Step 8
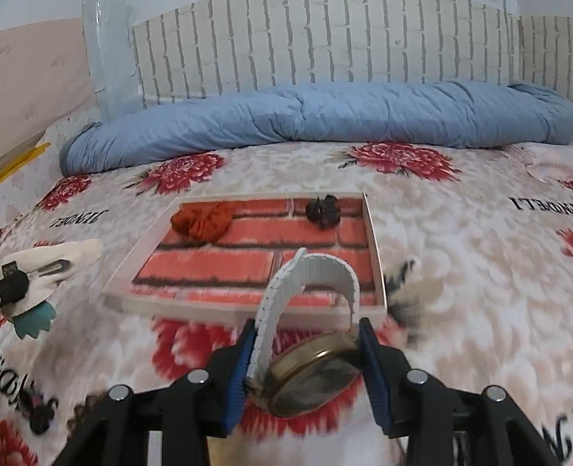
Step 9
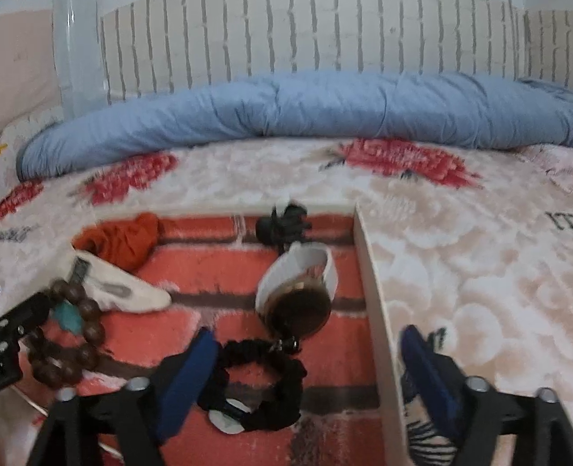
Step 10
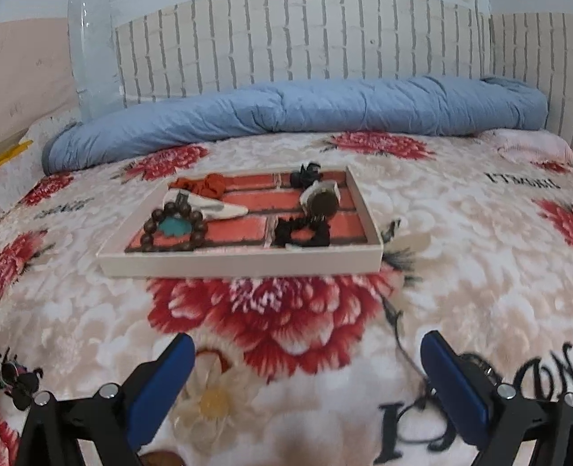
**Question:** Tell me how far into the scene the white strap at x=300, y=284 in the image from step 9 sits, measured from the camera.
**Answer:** 162 mm

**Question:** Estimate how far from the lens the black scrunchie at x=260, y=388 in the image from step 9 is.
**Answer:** 146 mm

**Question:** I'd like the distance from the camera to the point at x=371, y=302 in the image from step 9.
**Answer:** 179 mm

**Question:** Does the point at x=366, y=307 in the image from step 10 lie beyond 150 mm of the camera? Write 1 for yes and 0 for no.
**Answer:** 1

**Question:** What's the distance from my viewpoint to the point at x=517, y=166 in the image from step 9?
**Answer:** 470 mm

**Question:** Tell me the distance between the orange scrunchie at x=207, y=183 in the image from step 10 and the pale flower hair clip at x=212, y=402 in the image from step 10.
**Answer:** 341 mm

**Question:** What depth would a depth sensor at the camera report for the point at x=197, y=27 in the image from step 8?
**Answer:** 919 mm

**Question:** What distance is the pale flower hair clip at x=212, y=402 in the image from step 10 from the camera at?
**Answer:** 147 mm

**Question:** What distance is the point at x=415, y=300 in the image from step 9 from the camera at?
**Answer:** 198 mm

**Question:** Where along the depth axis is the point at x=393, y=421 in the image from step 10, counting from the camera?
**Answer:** 144 mm

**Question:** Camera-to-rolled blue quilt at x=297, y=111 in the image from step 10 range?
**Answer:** 754 mm

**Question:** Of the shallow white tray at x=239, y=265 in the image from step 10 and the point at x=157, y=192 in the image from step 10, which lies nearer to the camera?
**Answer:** The shallow white tray at x=239, y=265 in the image from step 10

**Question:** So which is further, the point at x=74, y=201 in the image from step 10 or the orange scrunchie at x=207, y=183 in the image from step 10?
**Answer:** The point at x=74, y=201 in the image from step 10

